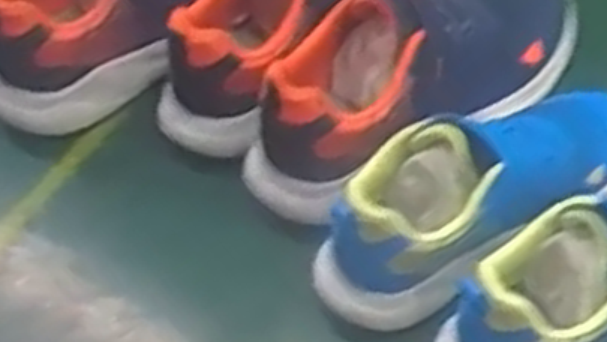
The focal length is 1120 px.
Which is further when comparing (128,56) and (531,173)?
(128,56)

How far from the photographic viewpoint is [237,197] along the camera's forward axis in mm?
752

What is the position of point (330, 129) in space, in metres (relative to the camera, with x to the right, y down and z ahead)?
(0.016, -0.024, 0.649)

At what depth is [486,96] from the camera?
0.694m

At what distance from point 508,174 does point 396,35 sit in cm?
11.6

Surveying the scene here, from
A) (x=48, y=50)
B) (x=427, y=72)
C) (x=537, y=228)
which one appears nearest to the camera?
(x=537, y=228)

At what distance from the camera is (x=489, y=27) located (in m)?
0.717

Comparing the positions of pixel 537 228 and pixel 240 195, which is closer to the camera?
pixel 537 228

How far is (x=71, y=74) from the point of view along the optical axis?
73.9cm

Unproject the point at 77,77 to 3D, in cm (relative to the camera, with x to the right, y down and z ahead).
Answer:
(-14.6, -6.1, 74.2)

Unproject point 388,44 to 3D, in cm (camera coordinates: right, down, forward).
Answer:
(5.2, -7.7, 68.1)

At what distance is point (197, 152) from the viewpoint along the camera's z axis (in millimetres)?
752

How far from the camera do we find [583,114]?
0.683 meters

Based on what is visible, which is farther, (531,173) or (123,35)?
(123,35)

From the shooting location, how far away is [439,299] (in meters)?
0.637

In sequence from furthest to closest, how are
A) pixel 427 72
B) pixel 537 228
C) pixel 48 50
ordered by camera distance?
1. pixel 48 50
2. pixel 427 72
3. pixel 537 228

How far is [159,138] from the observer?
0.760m

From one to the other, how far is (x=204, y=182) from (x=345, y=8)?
0.162 metres

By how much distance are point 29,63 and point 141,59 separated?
0.075 m

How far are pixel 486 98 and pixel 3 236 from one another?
314mm

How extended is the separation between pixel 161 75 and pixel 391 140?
20.6 cm

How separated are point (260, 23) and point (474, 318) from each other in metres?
0.293

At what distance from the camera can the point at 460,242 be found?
61.6 centimetres
